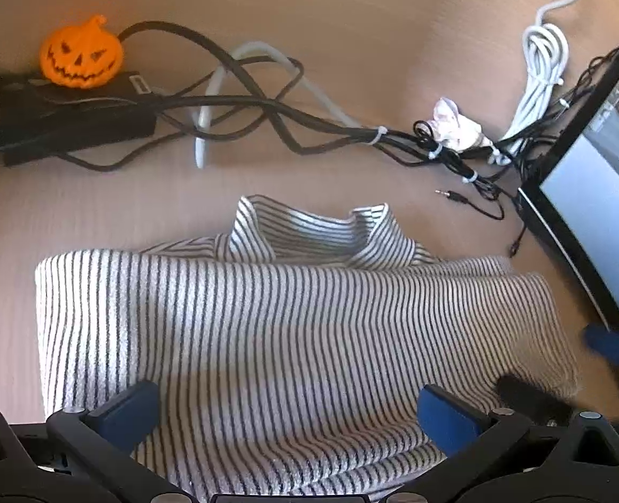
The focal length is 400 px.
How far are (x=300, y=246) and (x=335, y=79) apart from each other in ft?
0.630

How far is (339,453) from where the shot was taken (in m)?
0.141

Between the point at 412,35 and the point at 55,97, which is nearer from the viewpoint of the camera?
the point at 55,97

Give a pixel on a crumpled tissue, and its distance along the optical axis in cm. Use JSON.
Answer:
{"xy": [453, 122], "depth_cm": 37.2}

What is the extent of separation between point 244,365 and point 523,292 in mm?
187

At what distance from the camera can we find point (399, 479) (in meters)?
0.141

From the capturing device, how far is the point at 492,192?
39.4 cm

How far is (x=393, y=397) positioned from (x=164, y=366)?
0.102 m

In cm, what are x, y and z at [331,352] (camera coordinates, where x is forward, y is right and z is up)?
(17.6, 1.0, -4.5)

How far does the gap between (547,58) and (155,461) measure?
45.1cm

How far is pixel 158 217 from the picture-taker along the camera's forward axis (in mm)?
223

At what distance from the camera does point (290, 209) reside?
0.213 meters

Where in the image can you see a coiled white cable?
(544, 66)

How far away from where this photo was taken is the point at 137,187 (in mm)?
232

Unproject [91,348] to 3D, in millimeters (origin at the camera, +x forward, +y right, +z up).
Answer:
(129, -80, -34)

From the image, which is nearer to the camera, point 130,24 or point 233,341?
point 233,341

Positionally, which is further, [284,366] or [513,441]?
[284,366]

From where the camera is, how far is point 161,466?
0.386 feet

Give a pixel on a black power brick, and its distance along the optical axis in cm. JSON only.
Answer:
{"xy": [74, 125], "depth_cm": 21.4}

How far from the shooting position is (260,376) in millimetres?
158
